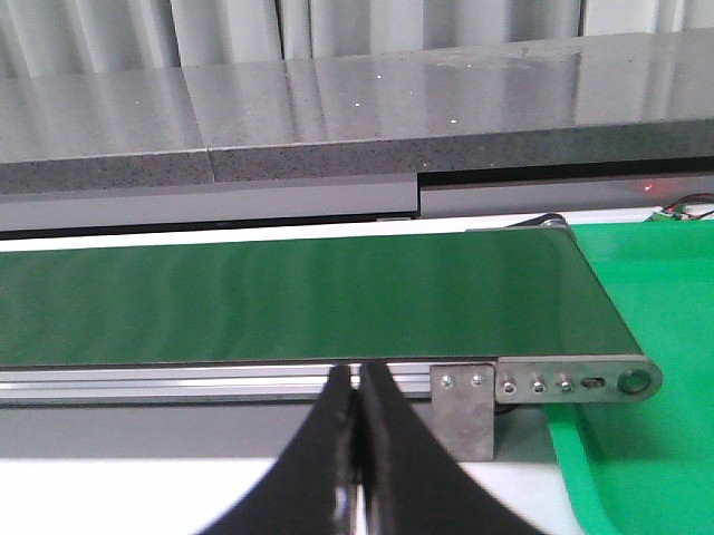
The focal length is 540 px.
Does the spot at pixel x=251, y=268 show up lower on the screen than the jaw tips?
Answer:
no
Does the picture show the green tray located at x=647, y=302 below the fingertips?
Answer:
no
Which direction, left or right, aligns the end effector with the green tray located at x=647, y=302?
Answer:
right
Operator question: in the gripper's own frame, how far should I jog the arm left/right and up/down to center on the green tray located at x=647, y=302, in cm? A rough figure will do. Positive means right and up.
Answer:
[23, -12]
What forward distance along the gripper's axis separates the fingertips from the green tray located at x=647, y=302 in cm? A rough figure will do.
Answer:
29
